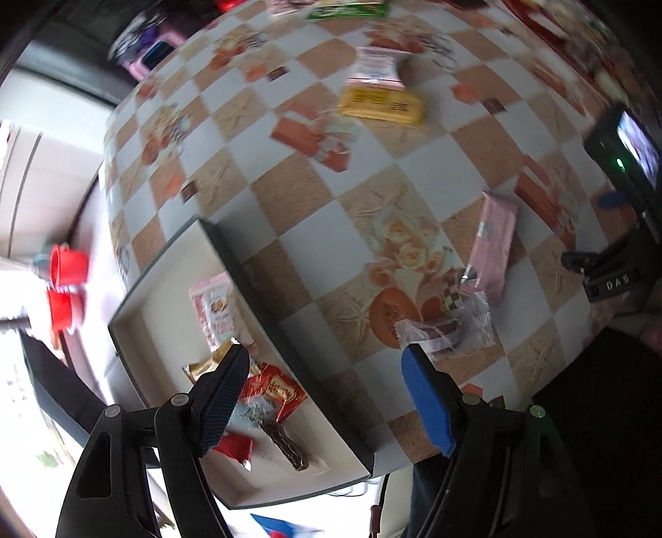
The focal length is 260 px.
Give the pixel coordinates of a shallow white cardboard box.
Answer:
(173, 290)

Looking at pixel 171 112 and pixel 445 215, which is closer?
pixel 445 215

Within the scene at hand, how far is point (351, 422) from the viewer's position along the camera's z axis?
0.22m

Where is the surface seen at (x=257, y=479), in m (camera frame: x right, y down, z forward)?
(-0.083, 0.241, 0.232)

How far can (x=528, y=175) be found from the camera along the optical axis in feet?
0.57

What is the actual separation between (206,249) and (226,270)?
62mm

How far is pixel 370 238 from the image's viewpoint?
0.21 m

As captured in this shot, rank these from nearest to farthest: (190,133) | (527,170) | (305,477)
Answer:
(527,170) → (305,477) → (190,133)

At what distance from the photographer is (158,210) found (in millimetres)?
267

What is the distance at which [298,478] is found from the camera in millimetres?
221

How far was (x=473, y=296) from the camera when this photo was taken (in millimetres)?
180

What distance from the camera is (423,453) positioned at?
198mm

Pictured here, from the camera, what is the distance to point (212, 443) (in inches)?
2.56

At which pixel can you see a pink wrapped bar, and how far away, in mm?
(495,244), 174 mm

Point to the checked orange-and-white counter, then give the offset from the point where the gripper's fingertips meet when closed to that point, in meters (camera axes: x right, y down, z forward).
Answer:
(314,232), offset (-0.010, -0.078, 0.091)

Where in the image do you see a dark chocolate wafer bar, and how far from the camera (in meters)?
[285, 445], 0.208 meters

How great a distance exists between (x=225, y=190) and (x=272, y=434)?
9.87 inches

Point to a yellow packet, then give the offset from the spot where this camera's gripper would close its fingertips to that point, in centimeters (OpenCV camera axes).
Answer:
(383, 106), offset (5.3, -19.6, 6.0)

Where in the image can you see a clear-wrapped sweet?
[451, 327]

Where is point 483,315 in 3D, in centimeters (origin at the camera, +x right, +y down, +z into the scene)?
(12.7, 2.8, 17.6)

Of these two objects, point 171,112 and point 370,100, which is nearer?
point 370,100

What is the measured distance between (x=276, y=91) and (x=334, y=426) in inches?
13.65
